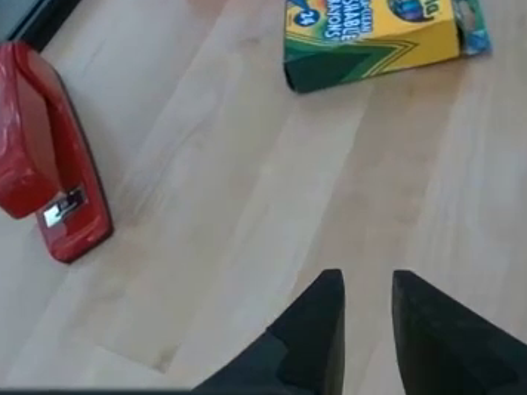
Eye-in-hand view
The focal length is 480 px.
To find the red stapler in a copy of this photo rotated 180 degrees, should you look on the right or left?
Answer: Right.
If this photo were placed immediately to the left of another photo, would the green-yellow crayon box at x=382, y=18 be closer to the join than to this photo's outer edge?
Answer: Yes.
